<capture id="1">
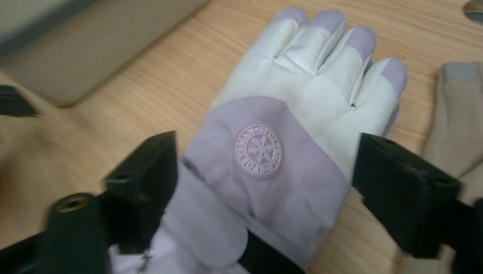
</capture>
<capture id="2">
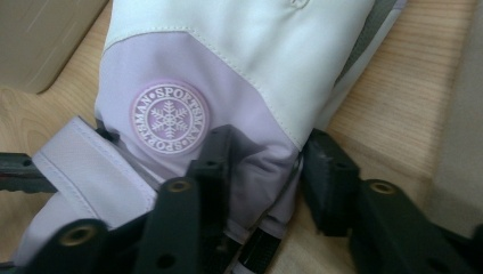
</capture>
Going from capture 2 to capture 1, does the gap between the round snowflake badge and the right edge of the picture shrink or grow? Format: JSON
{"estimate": "shrink"}
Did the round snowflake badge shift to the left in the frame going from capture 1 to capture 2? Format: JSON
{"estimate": "yes"}
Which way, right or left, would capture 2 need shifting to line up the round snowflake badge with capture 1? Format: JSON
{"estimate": "right"}
